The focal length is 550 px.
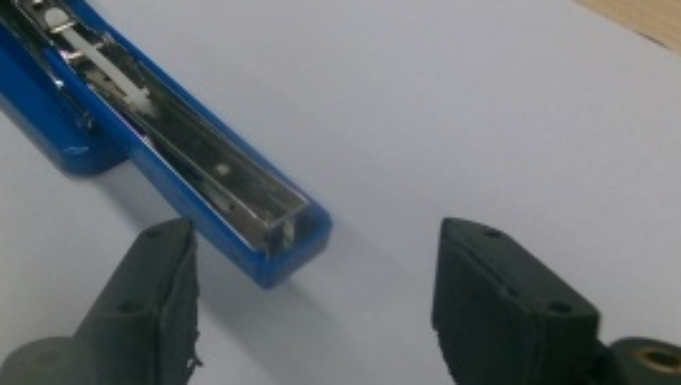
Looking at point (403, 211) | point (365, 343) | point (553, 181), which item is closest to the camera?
point (365, 343)

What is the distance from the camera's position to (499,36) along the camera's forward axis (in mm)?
270

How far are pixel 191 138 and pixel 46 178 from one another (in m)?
0.064

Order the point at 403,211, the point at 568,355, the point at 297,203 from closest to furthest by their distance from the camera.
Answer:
the point at 568,355
the point at 297,203
the point at 403,211

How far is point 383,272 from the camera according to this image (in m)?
0.176

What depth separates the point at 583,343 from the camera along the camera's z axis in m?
0.074

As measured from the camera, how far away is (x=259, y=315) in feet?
0.522

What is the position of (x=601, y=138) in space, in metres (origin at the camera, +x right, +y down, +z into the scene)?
(0.101, -0.021, 0.233)

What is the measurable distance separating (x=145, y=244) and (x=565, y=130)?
193 millimetres

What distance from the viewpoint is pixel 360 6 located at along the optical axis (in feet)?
0.892

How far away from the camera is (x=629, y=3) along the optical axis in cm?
34.6

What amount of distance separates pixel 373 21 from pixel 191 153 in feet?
0.476

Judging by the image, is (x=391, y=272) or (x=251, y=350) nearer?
(x=251, y=350)

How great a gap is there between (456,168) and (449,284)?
4.82 inches

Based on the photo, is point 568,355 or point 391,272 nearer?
point 568,355

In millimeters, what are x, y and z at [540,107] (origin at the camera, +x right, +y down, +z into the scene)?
(81, -34, 241)

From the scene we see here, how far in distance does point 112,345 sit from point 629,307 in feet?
0.543

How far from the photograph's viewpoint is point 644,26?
1.088 feet

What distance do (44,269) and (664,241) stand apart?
0.204 metres

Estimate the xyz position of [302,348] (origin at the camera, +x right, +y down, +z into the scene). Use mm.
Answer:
(-11, 44, 154)

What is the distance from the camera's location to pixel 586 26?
11.20 inches

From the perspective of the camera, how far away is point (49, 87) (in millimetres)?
185

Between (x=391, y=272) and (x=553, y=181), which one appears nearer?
(x=391, y=272)
